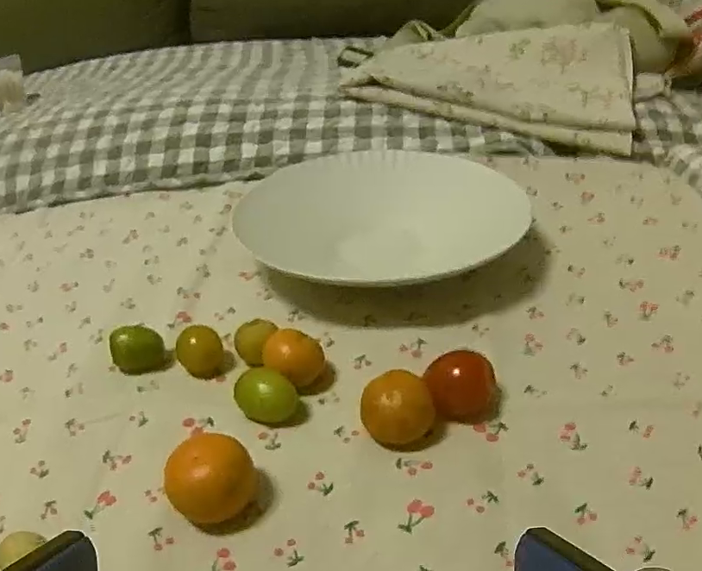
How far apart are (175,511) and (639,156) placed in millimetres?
526

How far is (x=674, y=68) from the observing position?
2.217 ft

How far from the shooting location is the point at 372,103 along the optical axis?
641 mm

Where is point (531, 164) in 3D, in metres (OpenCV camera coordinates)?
(0.163, -0.112, 0.561)

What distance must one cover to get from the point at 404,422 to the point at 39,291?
0.340 metres

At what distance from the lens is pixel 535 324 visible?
0.391m

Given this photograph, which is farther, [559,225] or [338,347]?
[559,225]

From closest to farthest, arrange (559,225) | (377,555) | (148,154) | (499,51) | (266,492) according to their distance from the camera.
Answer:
(377,555)
(266,492)
(559,225)
(148,154)
(499,51)

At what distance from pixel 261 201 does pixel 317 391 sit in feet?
0.636

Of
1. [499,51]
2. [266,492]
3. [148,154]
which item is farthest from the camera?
[499,51]

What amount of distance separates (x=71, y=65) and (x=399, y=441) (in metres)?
1.001

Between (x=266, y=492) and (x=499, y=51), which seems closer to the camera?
(x=266, y=492)

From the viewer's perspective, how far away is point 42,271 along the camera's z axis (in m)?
0.508

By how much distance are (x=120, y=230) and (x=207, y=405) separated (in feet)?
0.885

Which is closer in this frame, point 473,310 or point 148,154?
point 473,310

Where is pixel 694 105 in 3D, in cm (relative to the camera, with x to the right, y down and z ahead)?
(38.1, -21.1, 62.7)

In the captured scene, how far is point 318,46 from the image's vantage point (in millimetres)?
973

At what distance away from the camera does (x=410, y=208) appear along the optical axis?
514mm

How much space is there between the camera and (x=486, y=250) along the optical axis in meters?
0.425

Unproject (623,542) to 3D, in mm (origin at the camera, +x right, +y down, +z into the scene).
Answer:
(121, 108, 247)

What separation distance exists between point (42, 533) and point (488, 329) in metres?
0.277

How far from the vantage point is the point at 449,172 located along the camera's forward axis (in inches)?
20.46

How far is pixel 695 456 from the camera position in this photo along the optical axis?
0.922 feet
